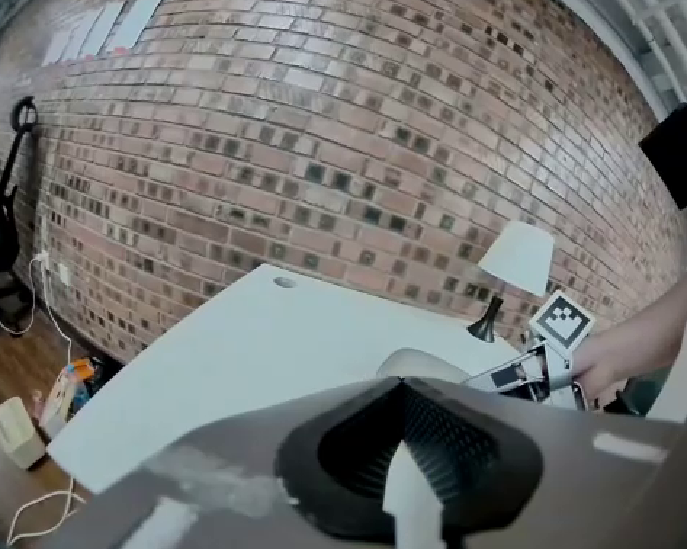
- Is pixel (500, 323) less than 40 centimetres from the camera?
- no
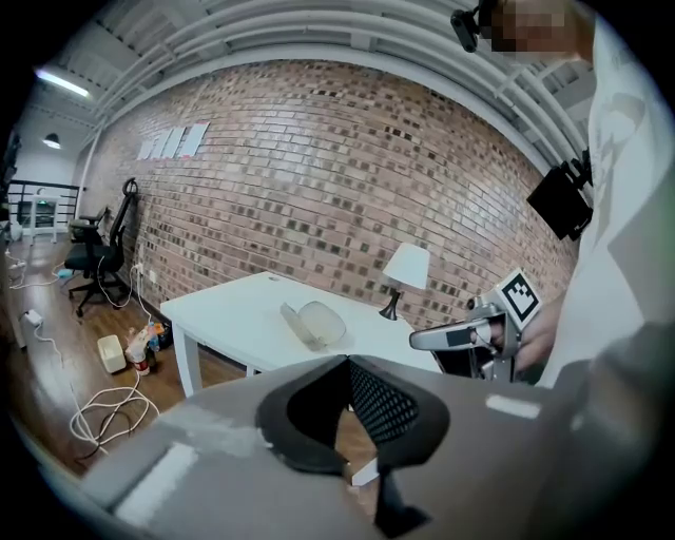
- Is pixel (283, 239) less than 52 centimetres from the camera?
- no
